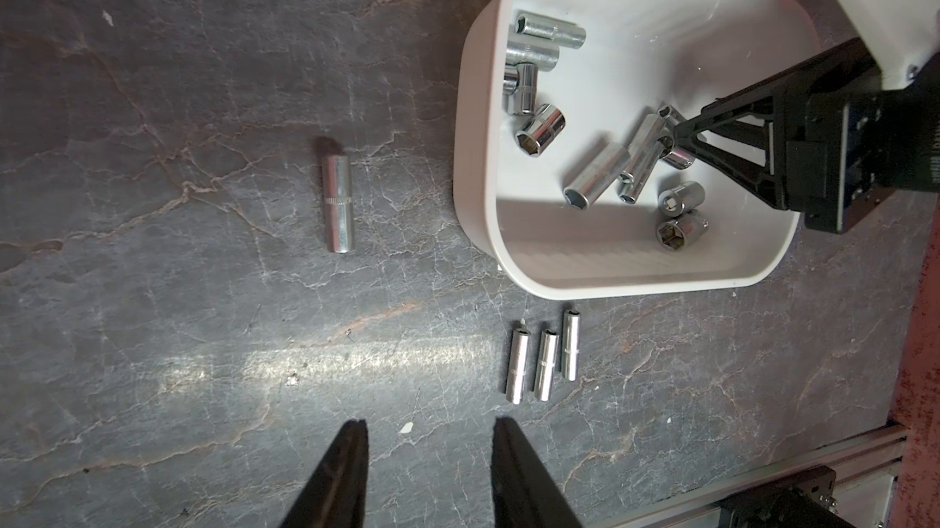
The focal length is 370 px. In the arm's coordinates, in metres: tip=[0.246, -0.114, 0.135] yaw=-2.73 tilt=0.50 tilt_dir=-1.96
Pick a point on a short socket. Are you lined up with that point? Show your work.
Short socket: at (547, 124)
Going straight down, the gripper lands at: (348, 294)
Gap right in the picture ≈ 0.119 m
Gap up in the picture ≈ 0.092 m
Picture right, in the arm's axes = (cos(yaw), sin(yaw)) = (cos(-2.73), sin(-2.73)) = (-0.916, -0.400)
Picture up, in the arm's axes = (-sin(yaw), cos(yaw)) = (0.400, -0.916)
Move = gap right * picture right + gap up * picture up = 0.119 * (-0.916, -0.400) + 0.092 * (0.400, -0.916) = (-0.072, -0.132) m
Target = tip + move = (0.246, -0.114) + (-0.072, -0.132) = (0.174, -0.246) m
Length of the move = sqrt((-0.072)^2 + (-0.132)^2) = 0.150 m
Lined up (within 0.02 m)? 0.150 >= 0.02, so no
